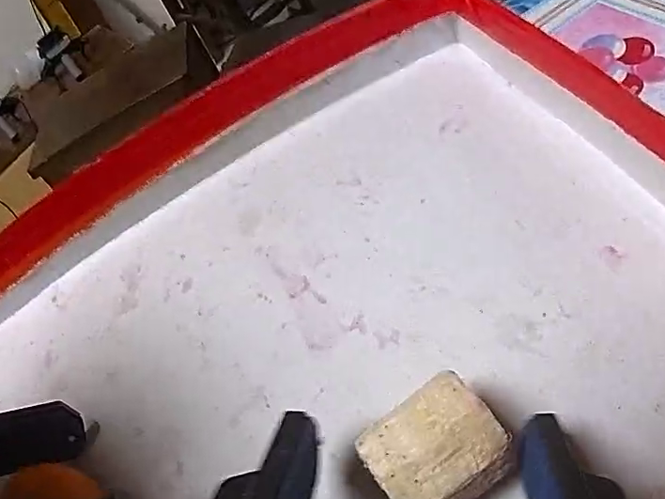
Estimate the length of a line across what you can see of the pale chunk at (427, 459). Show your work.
Actual span: about 2.7 cm
Edge pixels: (383, 493), (491, 412)
Span in the image = sqrt((491 - 383)^2 + (493 - 412)^2) = 135 px
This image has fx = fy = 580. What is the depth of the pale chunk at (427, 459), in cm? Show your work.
Depth = focal length * actual span / span in the image = 580 * 2.7 / 135 = 11.6 cm
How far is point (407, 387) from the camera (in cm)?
14.6
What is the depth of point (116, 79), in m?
0.987
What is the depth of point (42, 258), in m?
0.197
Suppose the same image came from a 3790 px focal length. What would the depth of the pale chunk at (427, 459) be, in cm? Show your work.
Depth = focal length * actual span / span in the image = 3790 * 2.7 / 135 = 75.8 cm
